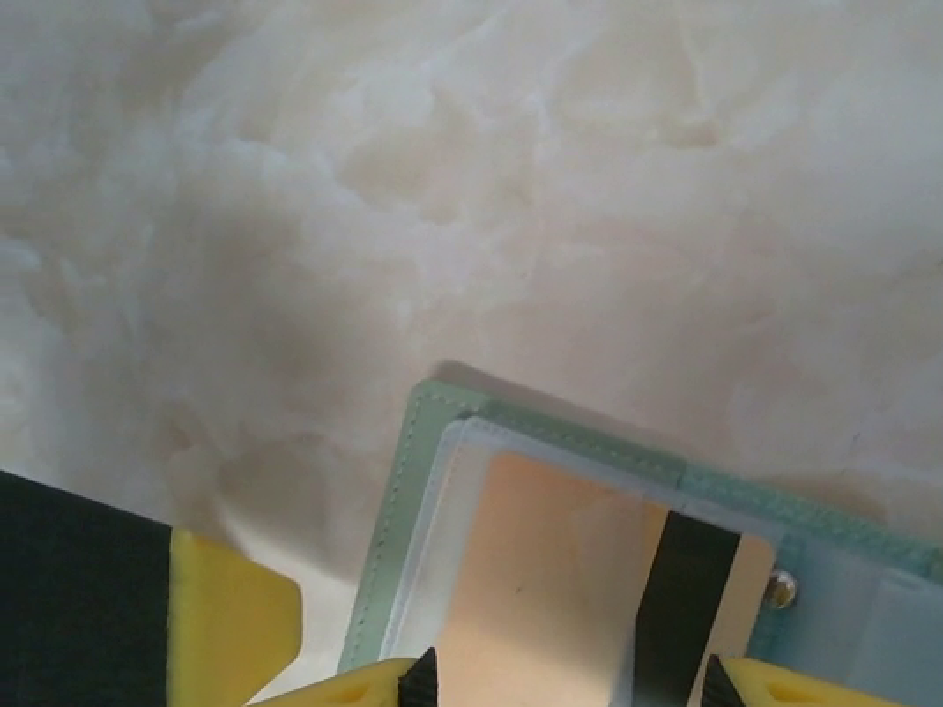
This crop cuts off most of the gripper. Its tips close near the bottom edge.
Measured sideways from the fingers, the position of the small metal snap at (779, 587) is 38 mm to the right.
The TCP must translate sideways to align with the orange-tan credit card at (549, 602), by 4 mm to the left.
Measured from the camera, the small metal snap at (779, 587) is 123 mm away.
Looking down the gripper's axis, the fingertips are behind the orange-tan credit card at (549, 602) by 41 mm.
